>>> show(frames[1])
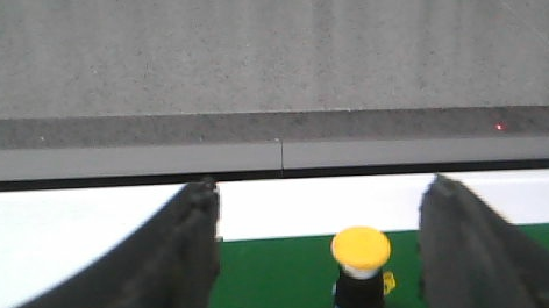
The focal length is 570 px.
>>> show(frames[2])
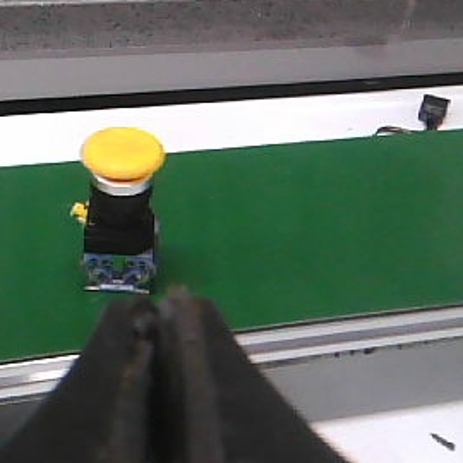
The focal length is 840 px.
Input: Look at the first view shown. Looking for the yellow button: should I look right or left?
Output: right
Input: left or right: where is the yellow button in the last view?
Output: left
